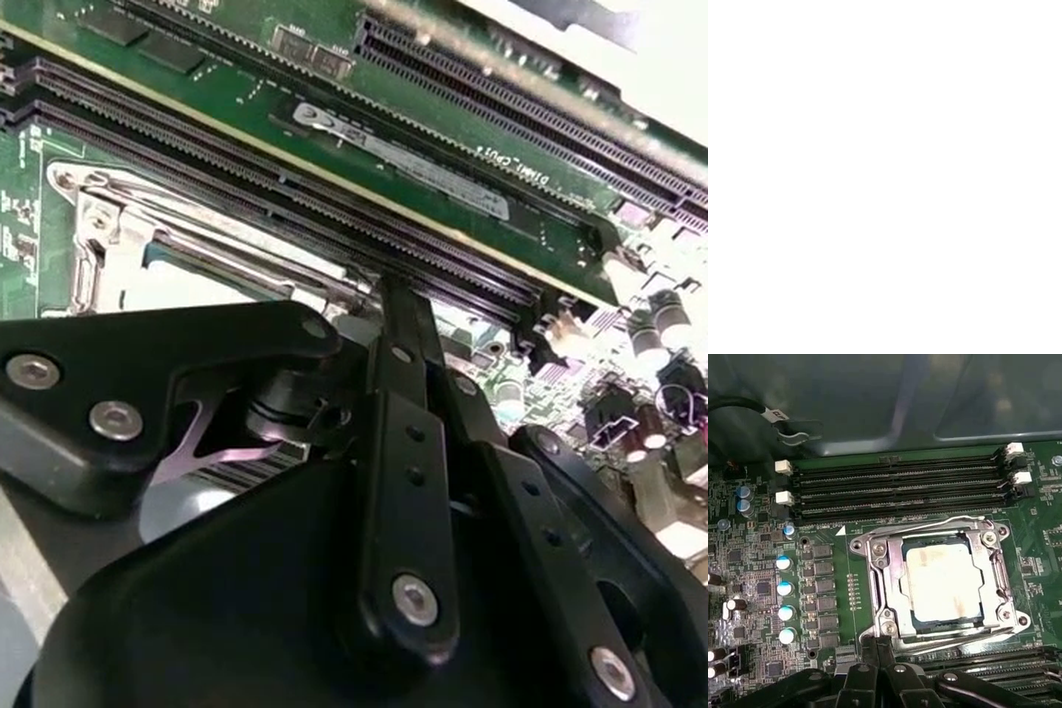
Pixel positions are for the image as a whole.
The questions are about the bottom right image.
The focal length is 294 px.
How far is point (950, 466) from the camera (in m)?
0.197
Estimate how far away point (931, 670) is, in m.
0.167
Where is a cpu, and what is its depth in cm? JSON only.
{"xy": [942, 579], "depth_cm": 17.3}
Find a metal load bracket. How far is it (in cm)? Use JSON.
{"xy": [878, 576], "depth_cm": 17.6}
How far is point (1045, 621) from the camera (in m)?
0.177
